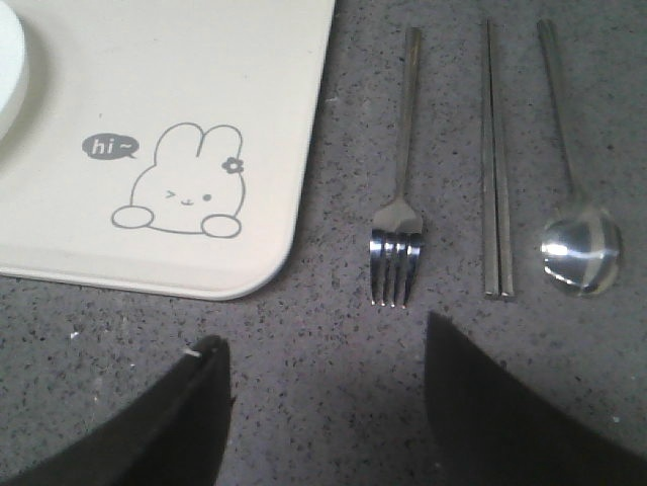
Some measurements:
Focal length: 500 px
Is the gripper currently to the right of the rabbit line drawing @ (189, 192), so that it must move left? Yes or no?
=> Yes.
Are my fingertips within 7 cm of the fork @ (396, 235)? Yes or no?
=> No.
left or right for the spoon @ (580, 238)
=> Right.
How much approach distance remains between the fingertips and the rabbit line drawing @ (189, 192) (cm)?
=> 15.8 cm.
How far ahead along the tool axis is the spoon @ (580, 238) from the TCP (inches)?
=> 5.1 in.
